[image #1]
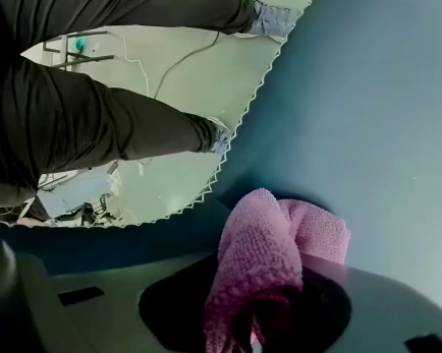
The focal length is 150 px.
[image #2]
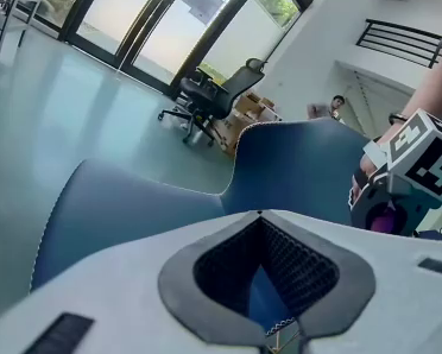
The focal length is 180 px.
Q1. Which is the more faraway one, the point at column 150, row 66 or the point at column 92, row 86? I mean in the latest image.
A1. As for the point at column 150, row 66 and the point at column 92, row 86, the farther away is the point at column 150, row 66.

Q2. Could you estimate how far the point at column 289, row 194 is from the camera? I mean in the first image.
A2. The camera is separated from the point at column 289, row 194 by 4.0 inches.

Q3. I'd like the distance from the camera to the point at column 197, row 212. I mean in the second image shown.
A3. The point at column 197, row 212 lies at roughly 18.6 inches from the camera.

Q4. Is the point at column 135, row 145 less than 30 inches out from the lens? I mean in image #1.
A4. Yes

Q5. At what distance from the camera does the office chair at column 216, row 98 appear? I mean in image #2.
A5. The estimated depth of the office chair at column 216, row 98 from the camera is 65.5 inches.

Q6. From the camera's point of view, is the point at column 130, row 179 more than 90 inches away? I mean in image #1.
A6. No

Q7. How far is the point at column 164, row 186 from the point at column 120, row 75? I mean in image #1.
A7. The distance from the point at column 164, row 186 to the point at column 120, row 75 is 34.8 inches.

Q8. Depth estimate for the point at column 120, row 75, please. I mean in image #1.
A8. The range from the camera to the point at column 120, row 75 is 36.7 inches.

